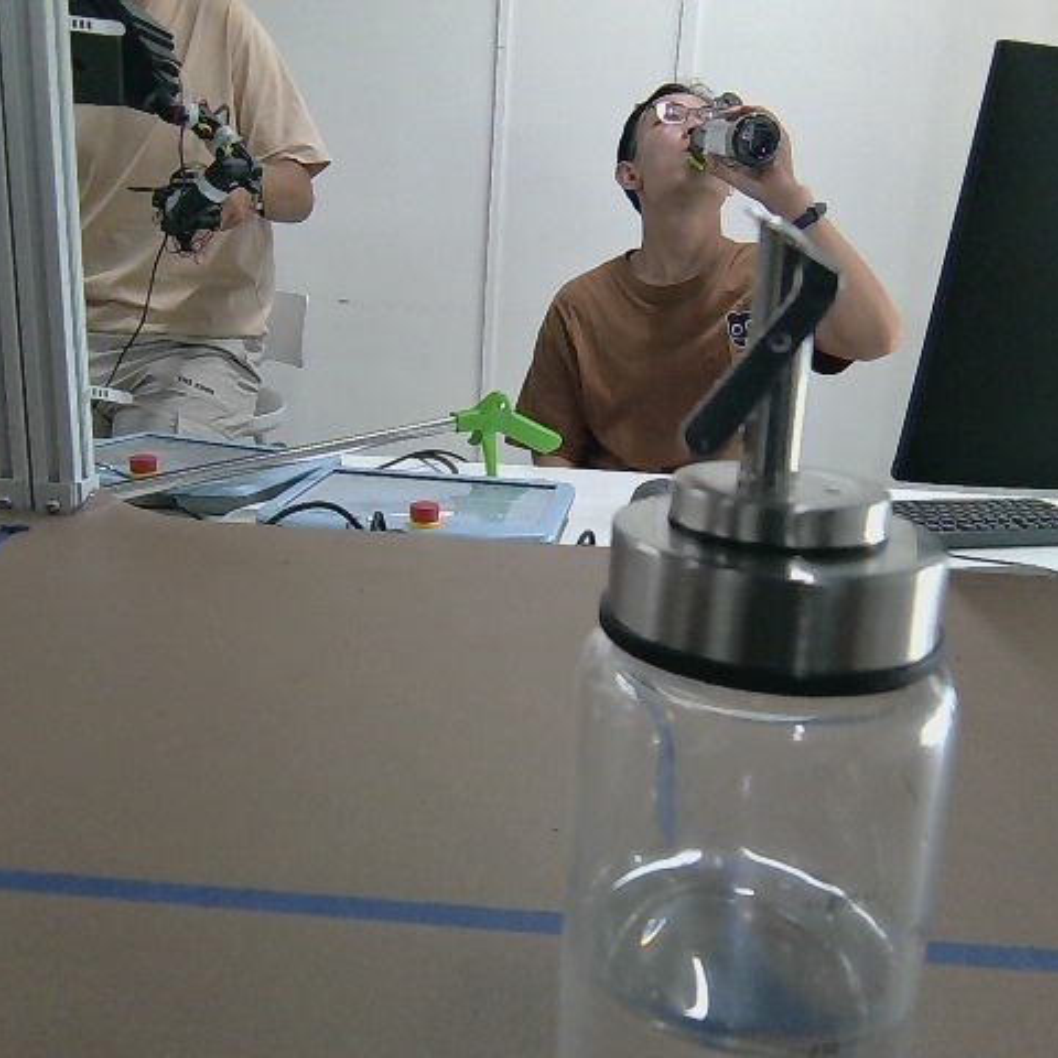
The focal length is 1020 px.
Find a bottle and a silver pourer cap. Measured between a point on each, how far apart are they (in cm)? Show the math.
Bottle: pixel (768, 721), depth ≈ 13.8 cm
Silver pourer cap: pixel (772, 578), depth ≈ 13.6 cm
Difference across the image ≈ 1.9 cm
Depth difference = 13.8 − 13.6 = 0.2 cm
Straight-line distance = √(difference across the image² + depth difference²) = √(1.9² + 0.2²) = 1.9 cm
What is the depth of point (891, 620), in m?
0.139
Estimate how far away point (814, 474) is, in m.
0.158
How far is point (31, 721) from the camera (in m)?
0.423
